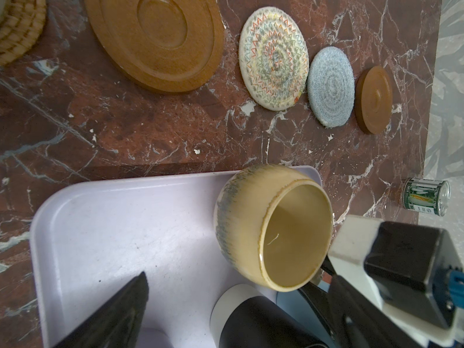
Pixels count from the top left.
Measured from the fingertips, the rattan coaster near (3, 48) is 0.20m away.
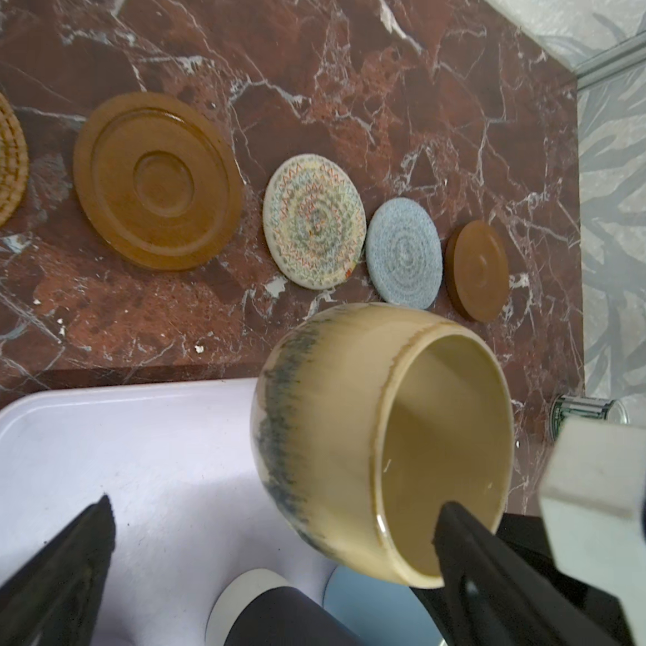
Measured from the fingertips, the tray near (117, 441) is 0.17m away.
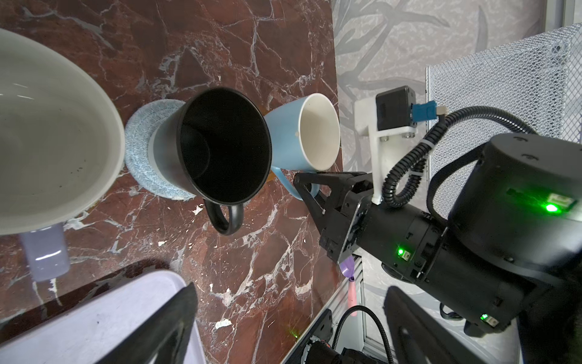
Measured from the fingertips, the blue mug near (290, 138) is 0.16m away.
